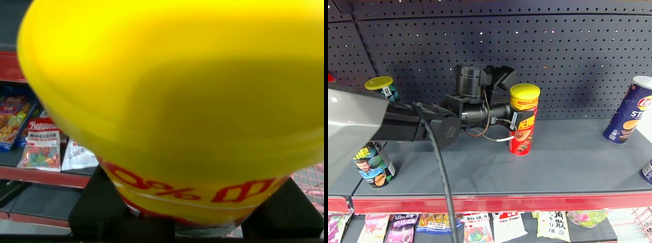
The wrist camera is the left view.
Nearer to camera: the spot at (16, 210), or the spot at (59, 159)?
The spot at (59, 159)
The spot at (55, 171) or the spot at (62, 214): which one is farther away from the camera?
The spot at (62, 214)
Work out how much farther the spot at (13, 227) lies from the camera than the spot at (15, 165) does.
About 0.349 m
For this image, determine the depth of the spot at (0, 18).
About 0.355 m
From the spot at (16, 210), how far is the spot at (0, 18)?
About 0.892 m
